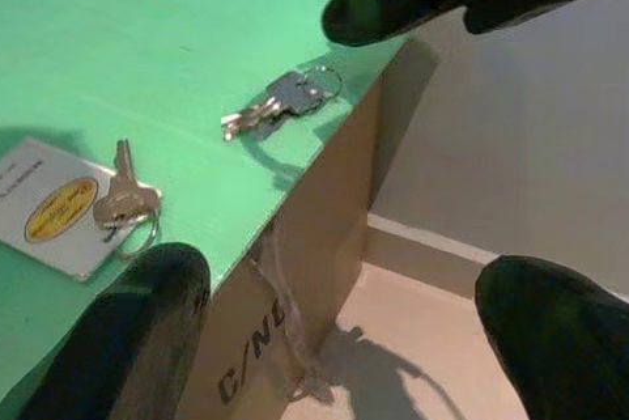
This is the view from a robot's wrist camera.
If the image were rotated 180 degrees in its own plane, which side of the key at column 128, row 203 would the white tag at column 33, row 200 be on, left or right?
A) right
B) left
A
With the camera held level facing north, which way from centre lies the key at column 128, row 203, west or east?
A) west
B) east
A
